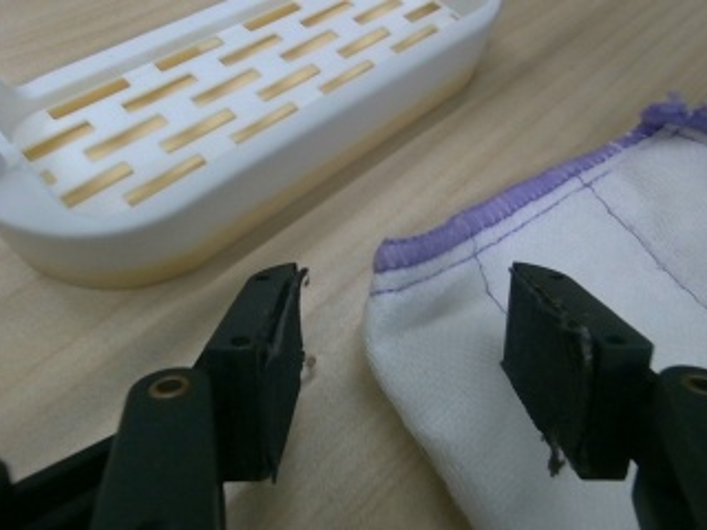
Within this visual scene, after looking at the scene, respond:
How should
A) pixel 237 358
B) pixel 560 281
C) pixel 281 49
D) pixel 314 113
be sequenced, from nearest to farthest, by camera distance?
pixel 237 358, pixel 560 281, pixel 314 113, pixel 281 49

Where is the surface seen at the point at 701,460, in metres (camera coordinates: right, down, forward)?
(0.039, 0.022, 0.052)

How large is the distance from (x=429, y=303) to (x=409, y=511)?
4.5cm

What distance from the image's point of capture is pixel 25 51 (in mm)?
154

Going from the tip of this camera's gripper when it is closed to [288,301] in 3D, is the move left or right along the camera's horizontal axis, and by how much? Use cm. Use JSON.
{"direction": "left", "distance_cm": 2.4}

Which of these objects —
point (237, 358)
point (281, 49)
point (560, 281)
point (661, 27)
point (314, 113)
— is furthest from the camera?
point (661, 27)

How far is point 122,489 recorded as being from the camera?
4.9 centimetres

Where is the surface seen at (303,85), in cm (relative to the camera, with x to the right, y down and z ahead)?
(-1.5, -5.4, 14.3)

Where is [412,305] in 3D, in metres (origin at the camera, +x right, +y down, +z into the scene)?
(0.012, 0.008, 0.098)

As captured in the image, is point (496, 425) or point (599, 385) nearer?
point (599, 385)

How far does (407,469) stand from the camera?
106 mm

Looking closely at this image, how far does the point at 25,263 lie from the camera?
0.120m

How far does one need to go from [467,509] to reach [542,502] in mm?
13

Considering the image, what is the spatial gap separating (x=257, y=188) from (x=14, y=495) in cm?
7.9

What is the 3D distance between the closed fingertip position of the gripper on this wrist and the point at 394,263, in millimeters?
13

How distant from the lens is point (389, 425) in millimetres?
111

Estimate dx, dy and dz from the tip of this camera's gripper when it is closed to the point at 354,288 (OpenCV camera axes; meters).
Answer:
(-0.012, -0.001, 0.013)

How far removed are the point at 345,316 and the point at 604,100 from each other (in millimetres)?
130

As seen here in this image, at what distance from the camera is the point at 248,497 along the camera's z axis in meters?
0.100

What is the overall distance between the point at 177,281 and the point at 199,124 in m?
0.044

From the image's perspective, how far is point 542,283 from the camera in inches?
3.44

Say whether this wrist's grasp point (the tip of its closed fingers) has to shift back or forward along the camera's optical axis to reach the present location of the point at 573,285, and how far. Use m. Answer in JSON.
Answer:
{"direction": "back", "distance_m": 0.027}

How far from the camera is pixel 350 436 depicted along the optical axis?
10.8cm

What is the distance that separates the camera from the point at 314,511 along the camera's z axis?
10.0 cm

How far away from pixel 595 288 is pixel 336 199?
72 millimetres

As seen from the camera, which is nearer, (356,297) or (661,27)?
(356,297)

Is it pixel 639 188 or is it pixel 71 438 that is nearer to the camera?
pixel 71 438
